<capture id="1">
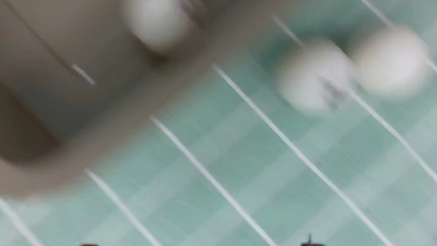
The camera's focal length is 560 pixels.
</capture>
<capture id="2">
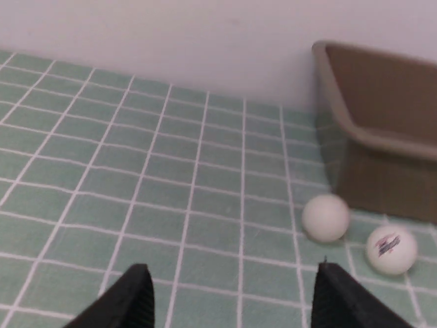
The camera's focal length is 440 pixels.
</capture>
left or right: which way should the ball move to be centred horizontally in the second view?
Left
